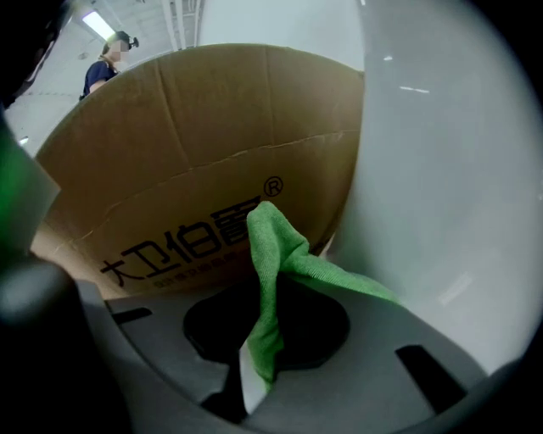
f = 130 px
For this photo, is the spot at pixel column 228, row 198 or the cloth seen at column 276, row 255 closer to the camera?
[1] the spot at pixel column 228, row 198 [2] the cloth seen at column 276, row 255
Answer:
[2]
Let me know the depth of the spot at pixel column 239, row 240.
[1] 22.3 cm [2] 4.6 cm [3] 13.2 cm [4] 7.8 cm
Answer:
[1]
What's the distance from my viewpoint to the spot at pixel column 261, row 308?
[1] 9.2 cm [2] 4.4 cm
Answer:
[1]
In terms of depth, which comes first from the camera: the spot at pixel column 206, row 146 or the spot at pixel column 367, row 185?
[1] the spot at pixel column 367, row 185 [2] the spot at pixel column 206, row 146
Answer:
[1]
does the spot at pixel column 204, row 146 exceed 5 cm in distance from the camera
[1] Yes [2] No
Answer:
[1]
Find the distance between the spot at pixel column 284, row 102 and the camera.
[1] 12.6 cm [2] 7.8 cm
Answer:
[1]
